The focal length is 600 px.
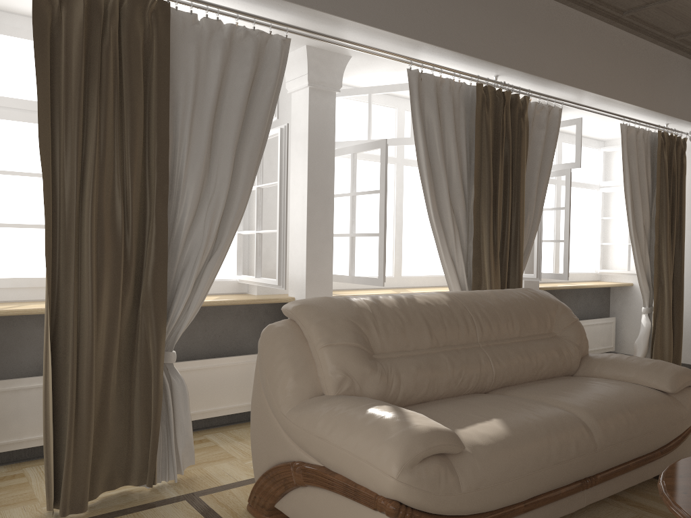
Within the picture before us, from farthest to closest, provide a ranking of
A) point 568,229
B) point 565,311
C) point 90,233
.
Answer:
1. point 568,229
2. point 565,311
3. point 90,233

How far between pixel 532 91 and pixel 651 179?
1890mm

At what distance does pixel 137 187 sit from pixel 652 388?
2600mm

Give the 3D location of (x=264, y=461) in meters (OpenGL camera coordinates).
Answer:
(-0.33, -0.83, -2.44)

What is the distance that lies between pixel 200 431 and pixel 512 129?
284 cm

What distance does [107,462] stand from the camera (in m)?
2.61

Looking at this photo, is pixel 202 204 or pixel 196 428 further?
pixel 196 428

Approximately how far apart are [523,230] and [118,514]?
299 centimetres

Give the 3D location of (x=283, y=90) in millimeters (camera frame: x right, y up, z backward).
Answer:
(-408, 1106, -3916)

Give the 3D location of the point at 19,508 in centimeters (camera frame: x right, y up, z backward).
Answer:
(-136, -105, -250)

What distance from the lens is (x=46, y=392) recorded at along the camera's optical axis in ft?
8.01

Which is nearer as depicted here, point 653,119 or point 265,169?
point 265,169

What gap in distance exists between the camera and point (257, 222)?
3.57 metres

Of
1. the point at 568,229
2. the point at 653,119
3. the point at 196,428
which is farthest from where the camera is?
the point at 653,119

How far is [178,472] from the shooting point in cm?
286

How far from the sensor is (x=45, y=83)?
2.37 meters

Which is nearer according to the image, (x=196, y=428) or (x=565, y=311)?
(x=565, y=311)

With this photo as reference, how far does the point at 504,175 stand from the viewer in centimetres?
409

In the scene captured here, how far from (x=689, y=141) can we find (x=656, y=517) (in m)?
4.34

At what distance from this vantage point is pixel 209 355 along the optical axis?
366 cm

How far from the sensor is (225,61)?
2.89 m

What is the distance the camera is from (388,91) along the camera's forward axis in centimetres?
405

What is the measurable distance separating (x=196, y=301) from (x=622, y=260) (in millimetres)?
4952
